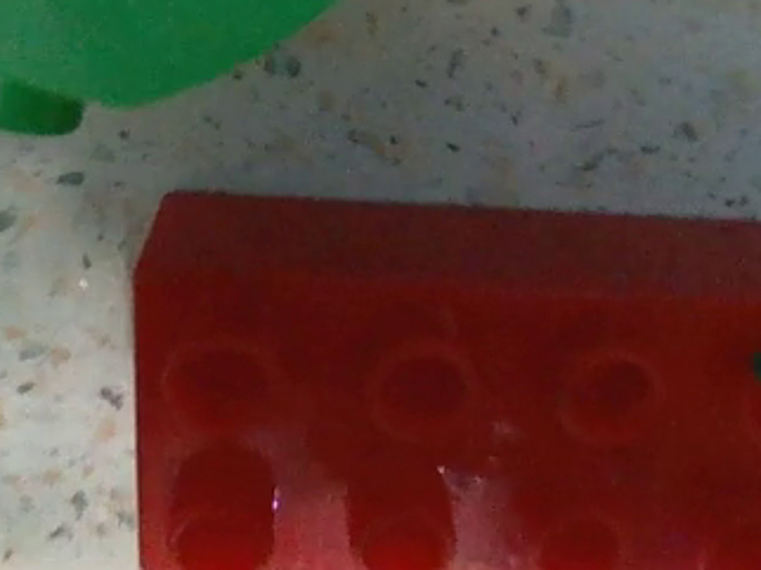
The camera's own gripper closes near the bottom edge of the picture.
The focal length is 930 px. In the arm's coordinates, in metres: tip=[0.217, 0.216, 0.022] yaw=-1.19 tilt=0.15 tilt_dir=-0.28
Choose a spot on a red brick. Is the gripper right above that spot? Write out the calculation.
Red brick: at (495, 389)
Going straight down, the gripper lands at: (402, 563)
Offset right in the picture ≈ 0.007 m
Offset up in the picture ≈ 0.023 m
Picture right, in the arm's axes = (cos(yaw), sin(yaw)) = (cos(-1.19), sin(-1.19)) = (0.372, -0.928)
Picture up, in the arm's axes = (-sin(yaw), cos(yaw)) = (0.928, 0.372)
Move = offset right * picture right + offset up * picture up = 0.007 * (0.372, -0.928) + 0.023 * (0.928, 0.372) = (0.024, 0.002) m
Target = tip + move = (0.217, 0.216) + (0.024, 0.002) = (0.241, 0.218) m
Distance to move = sqrt(0.024^2 + 0.002^2) = 0.024 m
Lined up (within 0.02 m)? 0.024 >= 0.02, so no
